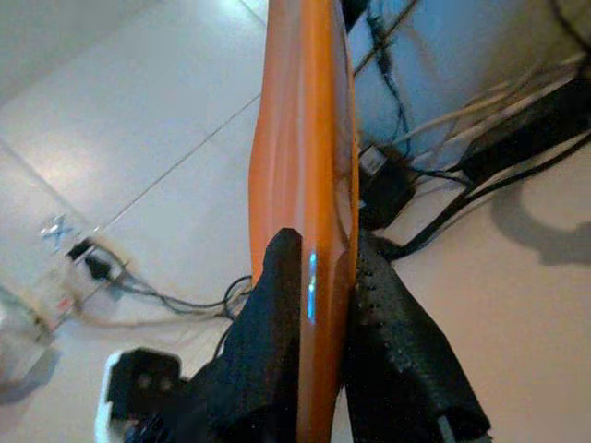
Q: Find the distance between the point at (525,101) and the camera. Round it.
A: 0.39 m
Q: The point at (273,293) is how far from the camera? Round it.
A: 0.07 m
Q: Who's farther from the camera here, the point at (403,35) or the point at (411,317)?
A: The point at (403,35)
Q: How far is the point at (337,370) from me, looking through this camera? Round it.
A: 0.07 m
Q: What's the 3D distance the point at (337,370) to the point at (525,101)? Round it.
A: 0.43 m
